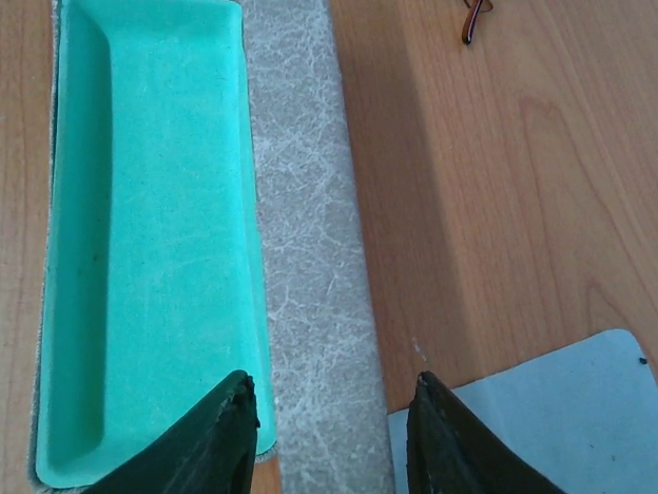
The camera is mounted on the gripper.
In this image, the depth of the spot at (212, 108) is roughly sixteen centimetres.
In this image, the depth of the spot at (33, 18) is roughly fifteen centimetres.
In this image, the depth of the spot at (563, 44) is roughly twenty-one centimetres.
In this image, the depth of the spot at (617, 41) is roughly twenty-three centimetres.
